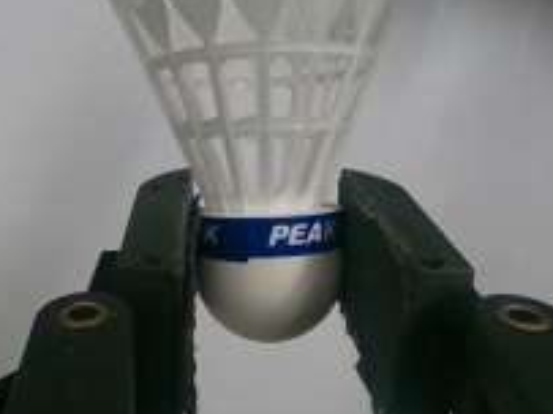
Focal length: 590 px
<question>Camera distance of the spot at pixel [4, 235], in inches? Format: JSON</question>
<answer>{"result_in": 13.0}</answer>
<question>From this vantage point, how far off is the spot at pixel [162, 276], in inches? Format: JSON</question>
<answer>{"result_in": 2.9}</answer>
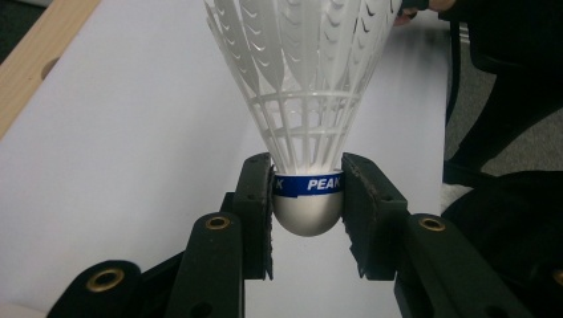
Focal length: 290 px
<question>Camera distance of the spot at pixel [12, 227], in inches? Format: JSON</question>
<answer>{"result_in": 12.1}</answer>
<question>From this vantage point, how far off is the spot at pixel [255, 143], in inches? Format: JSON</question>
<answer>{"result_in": 13.3}</answer>
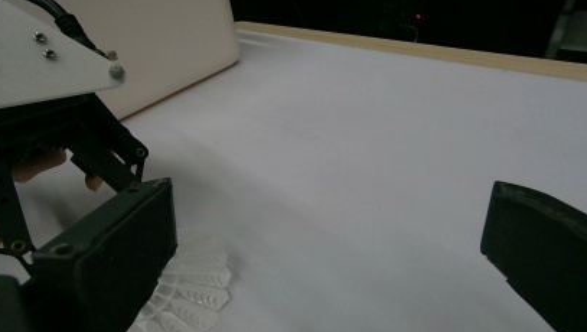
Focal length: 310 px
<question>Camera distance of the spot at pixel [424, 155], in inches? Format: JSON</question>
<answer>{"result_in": 9.7}</answer>
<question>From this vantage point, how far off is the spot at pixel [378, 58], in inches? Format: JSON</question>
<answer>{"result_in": 16.1}</answer>
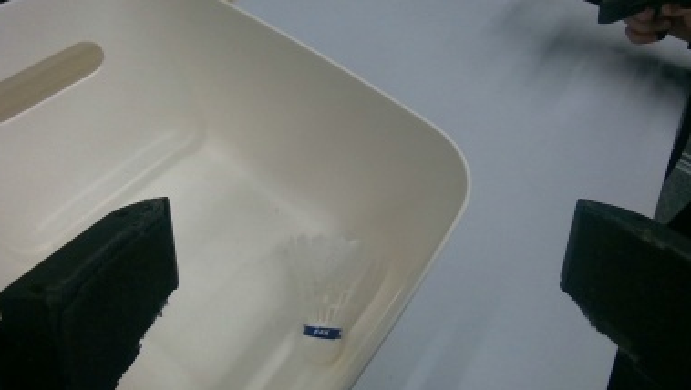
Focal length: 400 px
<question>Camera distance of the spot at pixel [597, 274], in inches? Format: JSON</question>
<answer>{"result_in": 3.1}</answer>
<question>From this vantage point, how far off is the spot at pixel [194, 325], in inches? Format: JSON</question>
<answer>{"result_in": 10.6}</answer>
